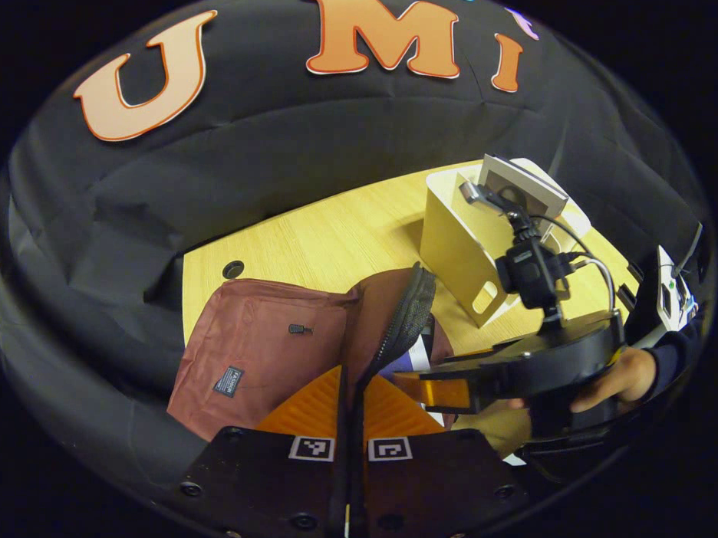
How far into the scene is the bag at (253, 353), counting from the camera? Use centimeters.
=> 30.4
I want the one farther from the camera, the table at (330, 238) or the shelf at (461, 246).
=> table
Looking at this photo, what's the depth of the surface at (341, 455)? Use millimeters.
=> 59
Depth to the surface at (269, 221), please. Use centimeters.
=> 60.6
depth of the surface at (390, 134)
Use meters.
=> 0.515
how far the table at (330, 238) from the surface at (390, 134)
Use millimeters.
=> 332
